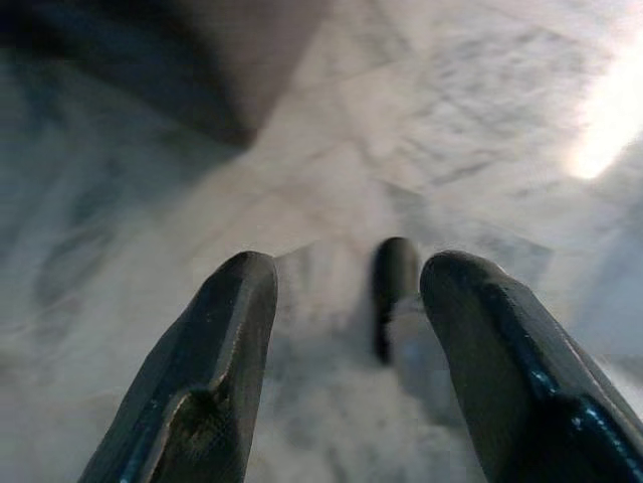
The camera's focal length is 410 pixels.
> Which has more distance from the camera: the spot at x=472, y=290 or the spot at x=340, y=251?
the spot at x=340, y=251
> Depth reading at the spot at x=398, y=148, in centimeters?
~64.7 centimeters
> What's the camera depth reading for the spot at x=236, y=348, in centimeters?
~6.5 centimeters
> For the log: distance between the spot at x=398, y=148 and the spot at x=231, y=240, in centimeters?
~31.6 centimeters
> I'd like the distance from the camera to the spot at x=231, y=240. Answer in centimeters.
~69.5 centimeters
